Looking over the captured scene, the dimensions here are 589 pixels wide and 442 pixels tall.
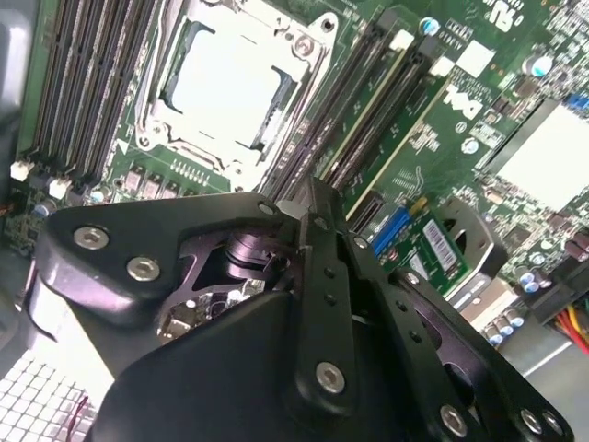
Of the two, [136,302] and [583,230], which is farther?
[583,230]

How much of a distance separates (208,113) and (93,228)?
0.115 metres

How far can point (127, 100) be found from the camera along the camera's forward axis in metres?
0.183

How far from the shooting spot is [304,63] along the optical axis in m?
0.167

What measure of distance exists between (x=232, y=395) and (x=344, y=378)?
0.020 m

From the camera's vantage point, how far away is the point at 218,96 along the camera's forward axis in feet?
0.569

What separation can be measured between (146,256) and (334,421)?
0.158 feet

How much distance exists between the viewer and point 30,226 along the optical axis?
0.739ft

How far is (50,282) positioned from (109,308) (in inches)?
0.50

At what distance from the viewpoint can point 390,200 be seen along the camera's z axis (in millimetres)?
205

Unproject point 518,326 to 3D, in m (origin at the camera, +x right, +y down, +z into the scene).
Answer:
(0.149, 0.071, 0.238)

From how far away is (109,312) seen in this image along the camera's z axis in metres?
0.068

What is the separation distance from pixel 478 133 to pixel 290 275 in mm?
137

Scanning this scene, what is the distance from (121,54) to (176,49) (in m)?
0.029

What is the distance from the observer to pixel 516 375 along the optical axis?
97 millimetres

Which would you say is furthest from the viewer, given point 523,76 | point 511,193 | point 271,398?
point 511,193

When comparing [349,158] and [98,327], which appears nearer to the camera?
[98,327]

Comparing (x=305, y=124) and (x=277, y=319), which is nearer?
(x=277, y=319)

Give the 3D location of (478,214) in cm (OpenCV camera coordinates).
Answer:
(8.1, -0.2, 15.9)

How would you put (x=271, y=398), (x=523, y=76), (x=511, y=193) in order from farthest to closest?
(x=511, y=193)
(x=523, y=76)
(x=271, y=398)

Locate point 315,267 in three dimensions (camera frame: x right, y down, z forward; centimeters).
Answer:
(0.6, 1.3, 9.8)

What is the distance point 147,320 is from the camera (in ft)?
0.234

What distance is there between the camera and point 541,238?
0.696 ft
